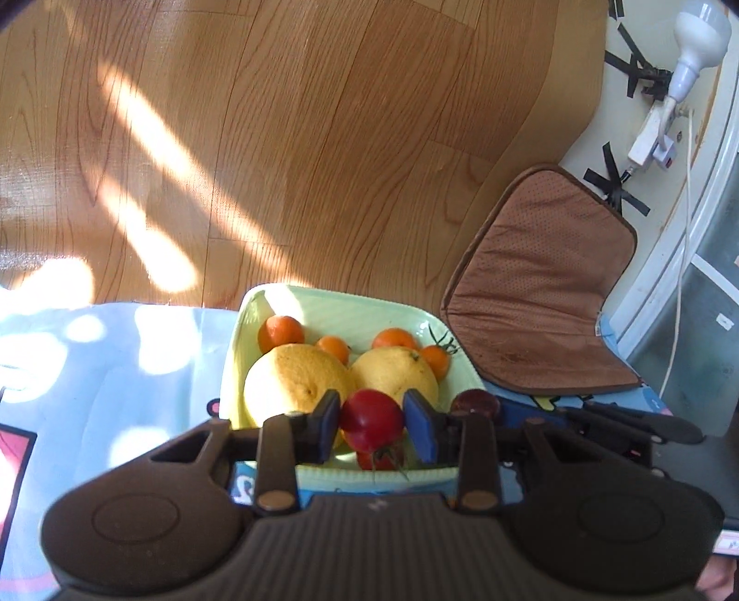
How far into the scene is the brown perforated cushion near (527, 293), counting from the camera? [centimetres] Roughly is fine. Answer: 46cm
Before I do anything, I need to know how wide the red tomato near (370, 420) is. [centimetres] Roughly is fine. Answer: 3cm
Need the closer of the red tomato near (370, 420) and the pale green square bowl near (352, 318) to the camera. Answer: the red tomato
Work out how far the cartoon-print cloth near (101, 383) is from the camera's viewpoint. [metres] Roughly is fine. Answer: 0.18m
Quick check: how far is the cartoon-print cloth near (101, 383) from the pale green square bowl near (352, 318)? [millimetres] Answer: 216mm
